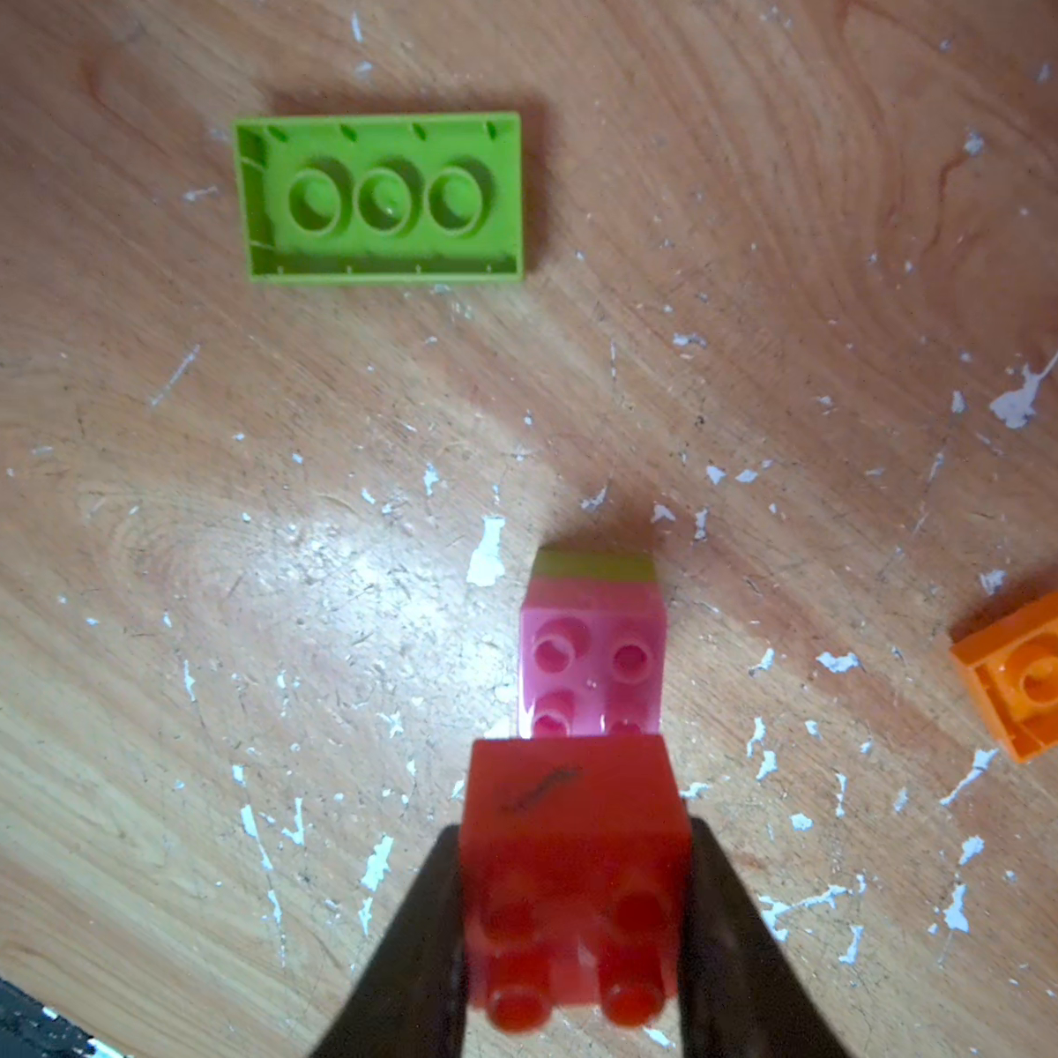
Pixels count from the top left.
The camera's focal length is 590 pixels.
Question: Would a leftward swipe starting at the small orange brick near [1041, 670], as seen by the camera, head toward the small red lego brick near [577, 828]? Format: JSON
Answer: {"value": "yes"}

Question: Suppose the camera were aimed squarely at the small orange brick near [1041, 670]. Which way, right or left, should it pan to center the small red lego brick near [577, 828]? Format: JSON
Answer: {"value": "left"}

Question: Is `depth(the small red lego brick near [577, 828]) - depth(the small orange brick near [1041, 670])` positive or negative? Format: JSON
Answer: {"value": "negative"}

Question: With +z pointing forward from the camera, does the small orange brick near [1041, 670] have the lesser z coordinate compared with the small red lego brick near [577, 828]? Format: JSON
Answer: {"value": "no"}

